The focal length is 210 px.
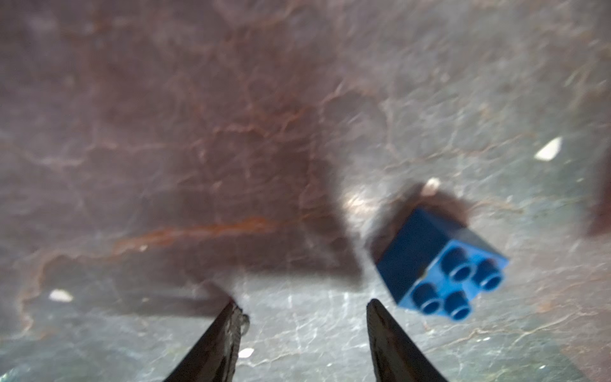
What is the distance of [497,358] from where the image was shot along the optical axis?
16.3 cm

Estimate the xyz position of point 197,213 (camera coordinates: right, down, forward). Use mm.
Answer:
(-36, 7, 72)

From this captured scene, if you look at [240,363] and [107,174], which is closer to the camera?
[107,174]

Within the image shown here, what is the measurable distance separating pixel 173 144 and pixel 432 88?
0.258 ft

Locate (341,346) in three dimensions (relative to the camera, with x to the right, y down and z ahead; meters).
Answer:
(0.022, 0.083, 0.122)

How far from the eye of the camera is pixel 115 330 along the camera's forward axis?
3.56 inches

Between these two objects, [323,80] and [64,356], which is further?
[64,356]

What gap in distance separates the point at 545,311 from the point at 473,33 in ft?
0.588

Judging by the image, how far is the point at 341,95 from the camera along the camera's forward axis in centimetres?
6.2

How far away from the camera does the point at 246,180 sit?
7.0 centimetres

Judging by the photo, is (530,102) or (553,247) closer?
(530,102)

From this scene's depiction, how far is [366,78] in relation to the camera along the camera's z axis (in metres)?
0.061

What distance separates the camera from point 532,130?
77 millimetres

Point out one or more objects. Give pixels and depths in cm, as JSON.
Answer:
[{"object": "small blue brick", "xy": [439, 264], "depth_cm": 7.3}]

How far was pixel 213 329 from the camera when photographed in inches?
3.02

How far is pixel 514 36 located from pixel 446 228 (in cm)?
5.8

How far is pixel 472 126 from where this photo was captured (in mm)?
73

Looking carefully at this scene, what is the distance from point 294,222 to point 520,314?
166 mm
